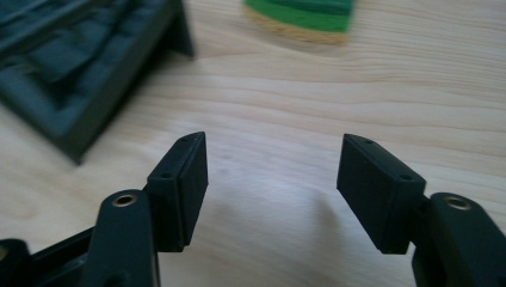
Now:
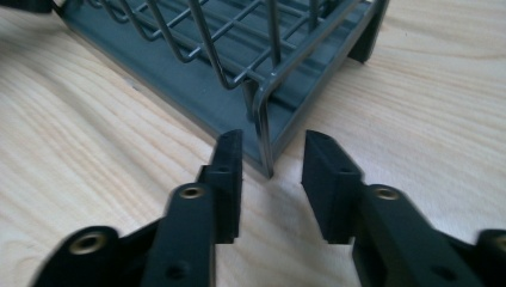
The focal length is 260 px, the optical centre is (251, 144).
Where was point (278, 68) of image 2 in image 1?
moved
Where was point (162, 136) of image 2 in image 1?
out of view
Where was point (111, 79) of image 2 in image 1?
out of view
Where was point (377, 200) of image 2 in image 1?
on the gripper
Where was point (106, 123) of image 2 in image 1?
out of view
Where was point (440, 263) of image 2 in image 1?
on the gripper
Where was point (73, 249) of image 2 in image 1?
on the gripper
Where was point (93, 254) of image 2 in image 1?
on the gripper
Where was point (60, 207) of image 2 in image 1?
out of view
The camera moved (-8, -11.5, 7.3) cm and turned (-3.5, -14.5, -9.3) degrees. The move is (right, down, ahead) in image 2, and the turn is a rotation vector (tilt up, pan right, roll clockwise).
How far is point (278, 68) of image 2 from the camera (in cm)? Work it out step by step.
In image 1: it moved, so can't triangulate
Estimated depth ≈ 6.6 cm
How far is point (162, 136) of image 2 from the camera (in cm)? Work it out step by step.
In image 1: out of view, so can't triangulate
Estimated depth ≈ 14.9 cm
